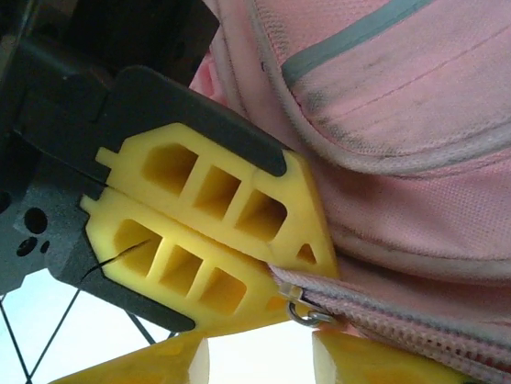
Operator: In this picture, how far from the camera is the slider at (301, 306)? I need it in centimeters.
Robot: 8.8
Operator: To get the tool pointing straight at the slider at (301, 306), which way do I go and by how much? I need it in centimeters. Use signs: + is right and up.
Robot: +1.0, +1.3
